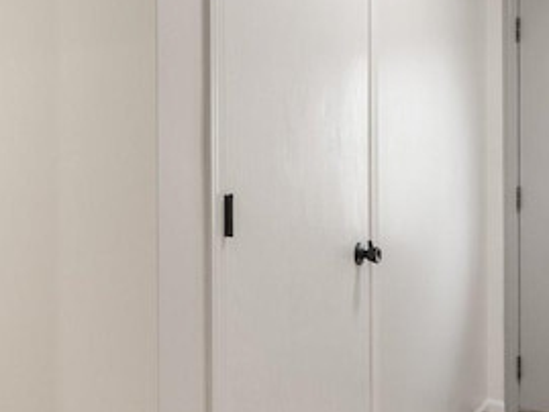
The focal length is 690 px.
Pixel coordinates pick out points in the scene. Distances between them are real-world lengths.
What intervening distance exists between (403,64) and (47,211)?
4.94 feet

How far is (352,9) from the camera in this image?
2.11 m

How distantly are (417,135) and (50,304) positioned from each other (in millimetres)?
1630

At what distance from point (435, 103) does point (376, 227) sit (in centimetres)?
79

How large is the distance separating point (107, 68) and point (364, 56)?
3.47 feet

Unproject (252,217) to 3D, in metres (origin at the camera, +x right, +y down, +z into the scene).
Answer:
(-0.06, 0.02, 1.64)

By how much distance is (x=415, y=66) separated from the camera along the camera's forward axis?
263 centimetres

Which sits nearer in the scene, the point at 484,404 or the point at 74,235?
the point at 74,235

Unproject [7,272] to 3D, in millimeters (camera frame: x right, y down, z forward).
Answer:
(-615, 151, 1548)

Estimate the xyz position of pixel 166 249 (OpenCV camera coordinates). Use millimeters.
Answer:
(-215, 84, 1352)

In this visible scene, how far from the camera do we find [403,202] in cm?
254

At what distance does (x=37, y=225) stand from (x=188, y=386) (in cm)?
48

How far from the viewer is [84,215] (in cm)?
141

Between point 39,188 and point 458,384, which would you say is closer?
point 39,188

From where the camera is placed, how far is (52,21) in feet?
4.72

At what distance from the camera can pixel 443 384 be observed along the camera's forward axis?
3.02m

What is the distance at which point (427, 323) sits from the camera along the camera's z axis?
282 cm

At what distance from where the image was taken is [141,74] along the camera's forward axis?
1319 mm

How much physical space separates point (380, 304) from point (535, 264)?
1.50 meters

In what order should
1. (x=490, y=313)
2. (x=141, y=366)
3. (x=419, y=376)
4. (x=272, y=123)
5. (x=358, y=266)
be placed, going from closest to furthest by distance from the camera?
(x=141, y=366)
(x=272, y=123)
(x=358, y=266)
(x=419, y=376)
(x=490, y=313)

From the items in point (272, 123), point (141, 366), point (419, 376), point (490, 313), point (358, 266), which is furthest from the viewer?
point (490, 313)

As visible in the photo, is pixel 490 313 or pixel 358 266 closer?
pixel 358 266

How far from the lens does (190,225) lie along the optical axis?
1.43m
